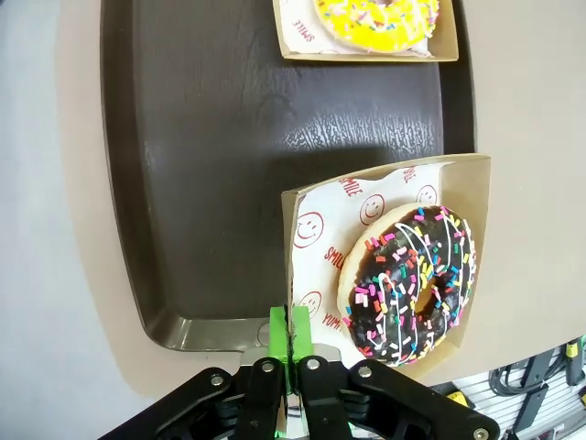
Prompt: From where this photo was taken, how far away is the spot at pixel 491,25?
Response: Approximately 224 mm.

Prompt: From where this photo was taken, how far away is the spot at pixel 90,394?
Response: Approximately 330 mm.

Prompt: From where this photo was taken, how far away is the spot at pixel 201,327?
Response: Approximately 286 mm.

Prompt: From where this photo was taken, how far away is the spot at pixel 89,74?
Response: Approximately 231 mm.

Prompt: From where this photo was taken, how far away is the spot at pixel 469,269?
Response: Approximately 165 mm.

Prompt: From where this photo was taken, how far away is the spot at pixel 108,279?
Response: Approximately 281 mm.

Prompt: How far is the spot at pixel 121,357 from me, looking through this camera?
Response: Roughly 306 mm from the viewpoint.

